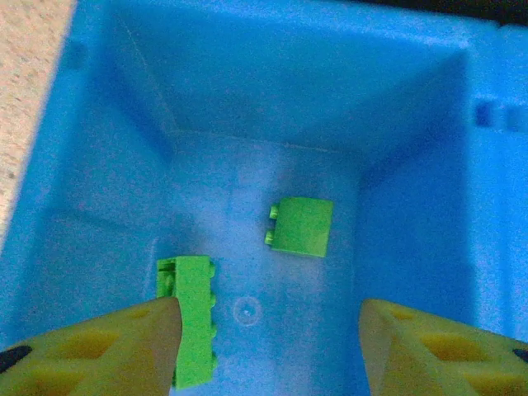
Toward the blue tray at (195, 113): must the green lego at (301, 233) shift left or right in the frame?
1) left
2) right
1)

Tell me whether the green lego at (301, 233) needs to go down or up in the image to reach the blue tray at (195, 113).
1) up
2) down
1)

In terms of width, is the green lego at (301, 233) smaller than 0.8 in?
1) No
2) Yes
1)

